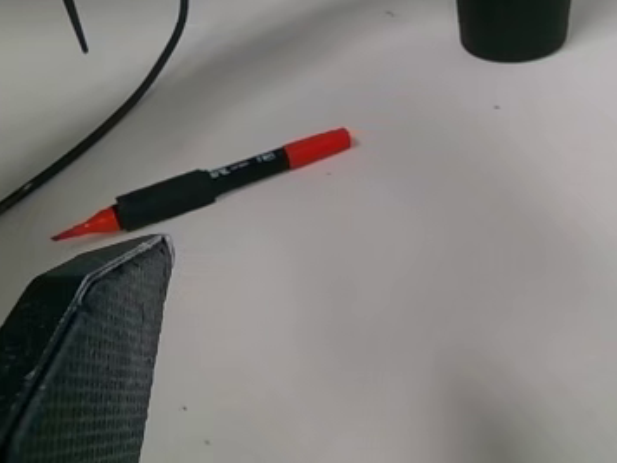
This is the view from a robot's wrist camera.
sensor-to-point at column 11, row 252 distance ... 320 millimetres
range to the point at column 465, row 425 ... 202 millimetres
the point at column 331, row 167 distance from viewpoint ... 321 millimetres
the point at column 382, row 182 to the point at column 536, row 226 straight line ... 73 millimetres
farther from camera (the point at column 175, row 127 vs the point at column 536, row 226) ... The point at column 175, row 127
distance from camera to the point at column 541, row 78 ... 350 millimetres
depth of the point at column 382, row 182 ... 305 millimetres
